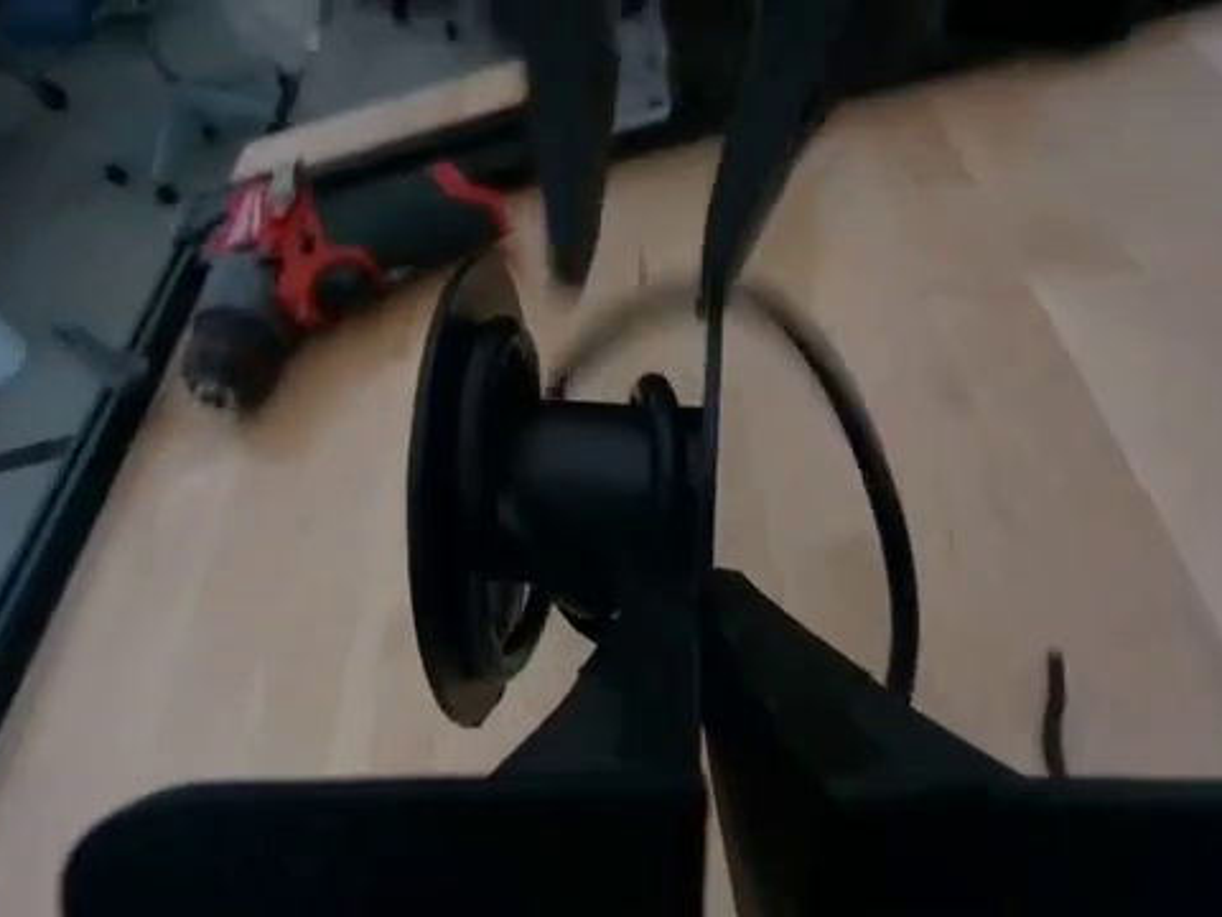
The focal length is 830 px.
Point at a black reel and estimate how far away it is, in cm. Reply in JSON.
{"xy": [551, 495], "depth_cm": 11.8}
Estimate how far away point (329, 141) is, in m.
0.61
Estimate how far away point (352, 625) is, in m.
0.34
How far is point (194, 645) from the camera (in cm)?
35.9
